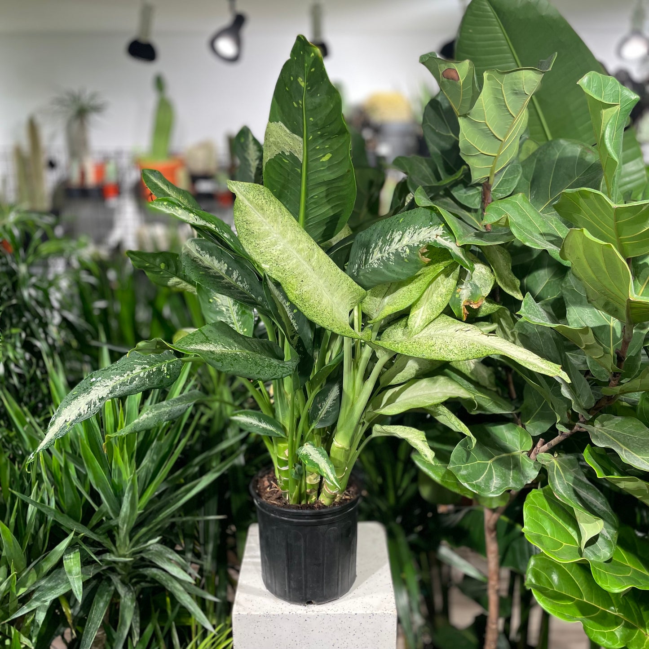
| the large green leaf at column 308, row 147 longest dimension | 0.4 m |
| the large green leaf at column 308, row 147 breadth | 0.2 m |
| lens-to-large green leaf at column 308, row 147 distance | 1.8 m |
